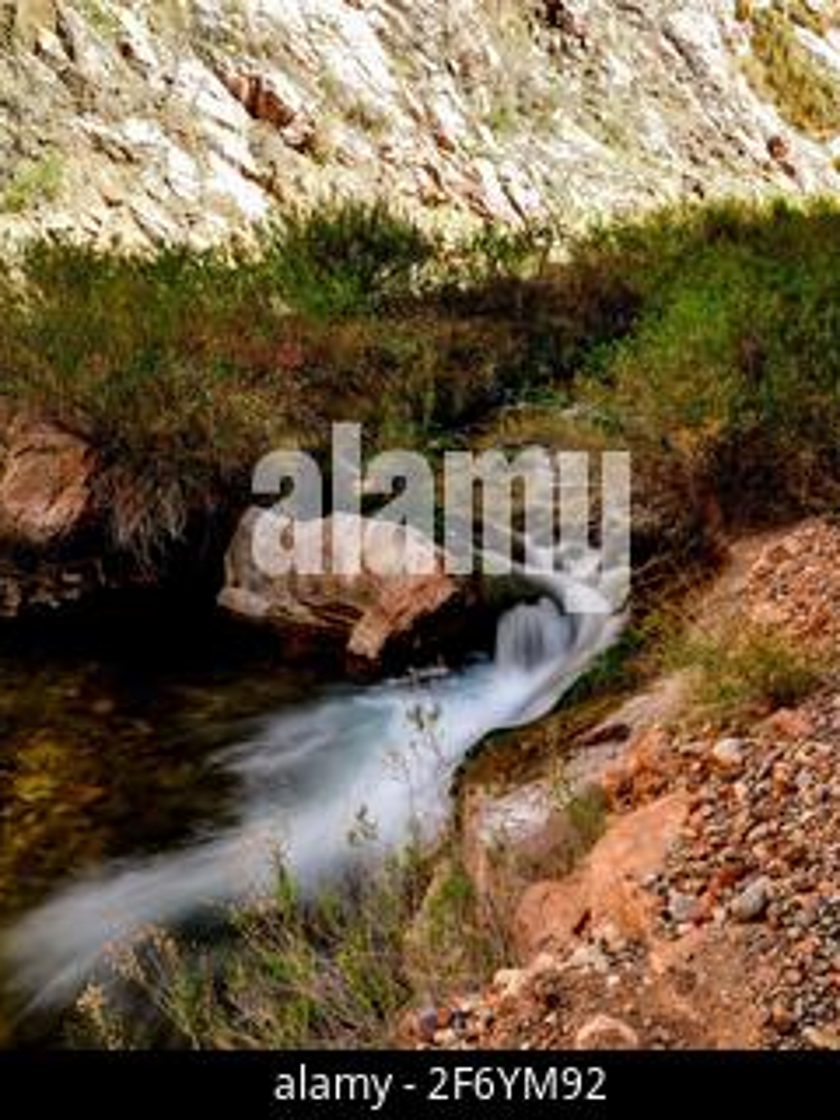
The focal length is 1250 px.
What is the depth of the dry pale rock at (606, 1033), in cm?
237.4
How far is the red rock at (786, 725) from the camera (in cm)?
337.9
